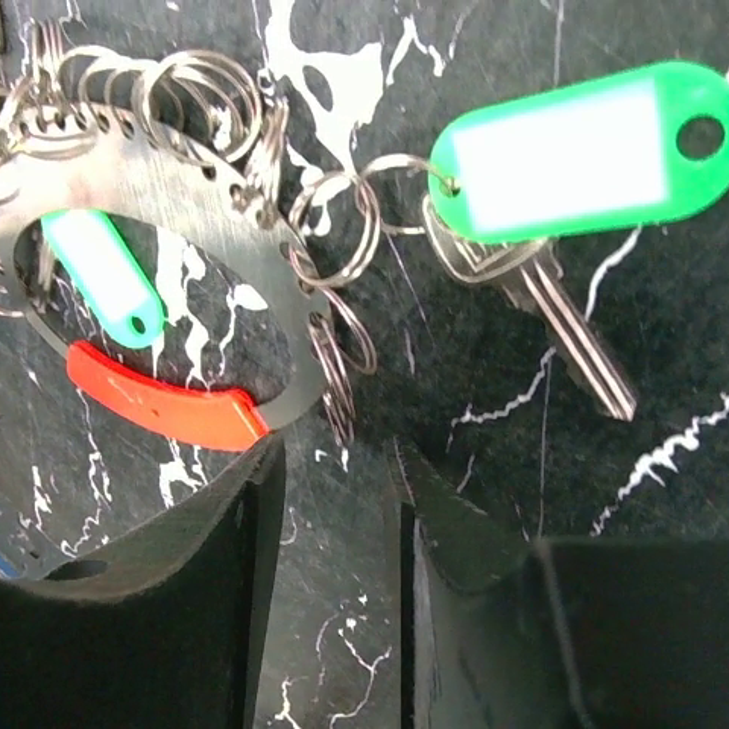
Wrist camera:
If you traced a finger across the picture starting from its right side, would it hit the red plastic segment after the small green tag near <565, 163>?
yes
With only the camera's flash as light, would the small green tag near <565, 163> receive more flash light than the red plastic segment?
yes
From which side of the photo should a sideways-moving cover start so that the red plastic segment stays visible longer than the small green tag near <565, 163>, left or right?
right
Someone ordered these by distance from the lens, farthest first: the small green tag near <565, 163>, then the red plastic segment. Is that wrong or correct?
wrong
